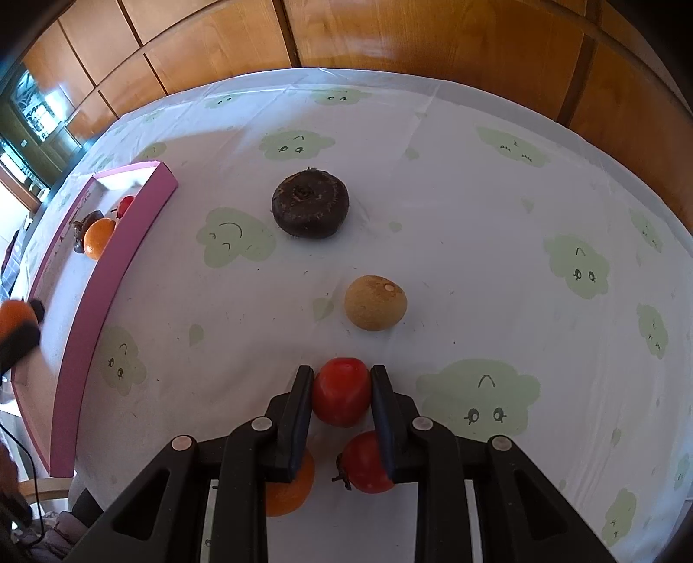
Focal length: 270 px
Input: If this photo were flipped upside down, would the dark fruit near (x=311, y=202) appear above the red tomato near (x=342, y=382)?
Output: no
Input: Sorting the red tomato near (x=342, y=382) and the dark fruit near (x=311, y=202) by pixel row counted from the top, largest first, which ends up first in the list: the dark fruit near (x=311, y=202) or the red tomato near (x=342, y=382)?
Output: the red tomato
